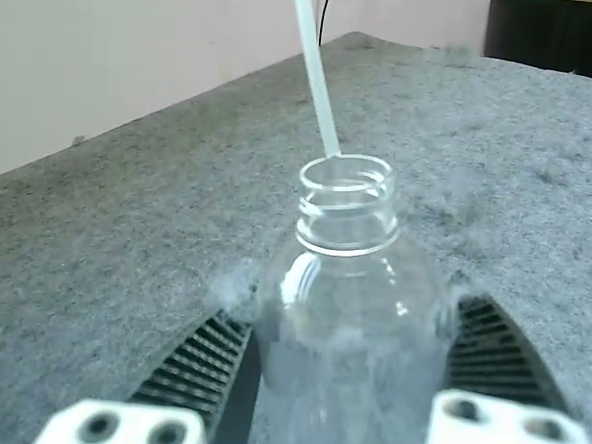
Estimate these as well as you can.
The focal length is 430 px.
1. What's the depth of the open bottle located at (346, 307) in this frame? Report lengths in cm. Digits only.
10.5
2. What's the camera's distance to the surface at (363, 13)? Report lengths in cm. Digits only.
70.1
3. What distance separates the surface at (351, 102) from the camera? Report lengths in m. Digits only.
0.506
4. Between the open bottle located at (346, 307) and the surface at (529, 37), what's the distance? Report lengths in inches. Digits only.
45.4
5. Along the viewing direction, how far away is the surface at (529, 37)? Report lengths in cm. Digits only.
102.1
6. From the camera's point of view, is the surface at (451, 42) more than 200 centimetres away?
no
